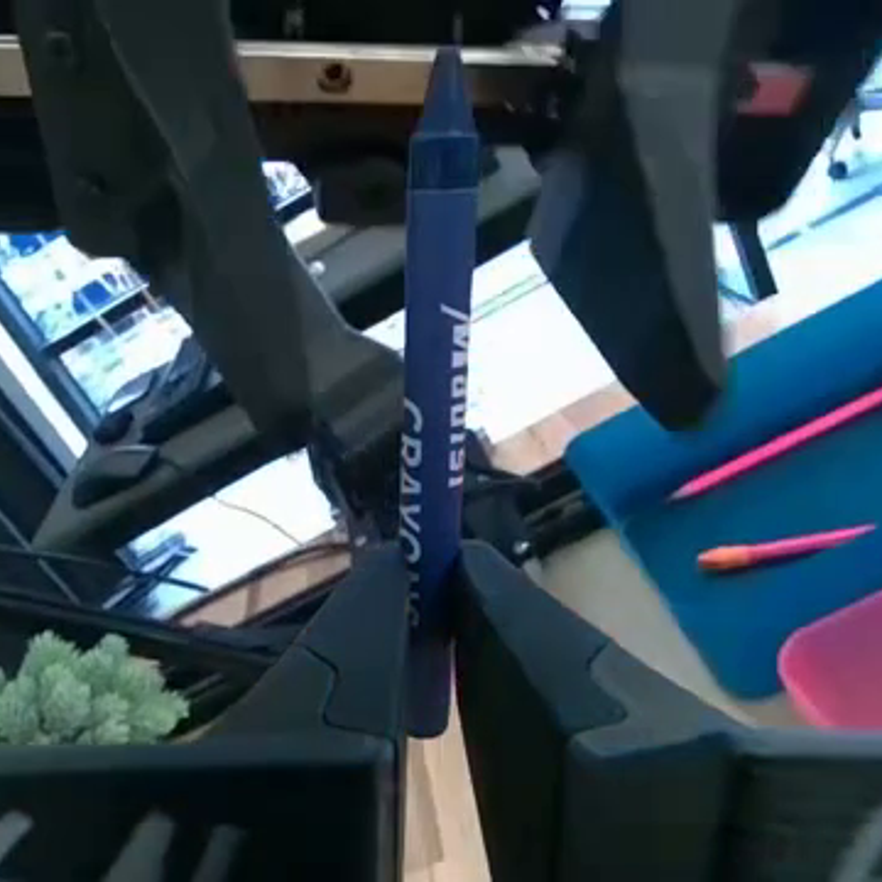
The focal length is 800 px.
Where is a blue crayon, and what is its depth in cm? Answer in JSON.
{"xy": [447, 145], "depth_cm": 8.3}
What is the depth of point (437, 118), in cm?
8.5
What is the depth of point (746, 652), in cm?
36.3
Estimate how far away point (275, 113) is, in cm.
13.7
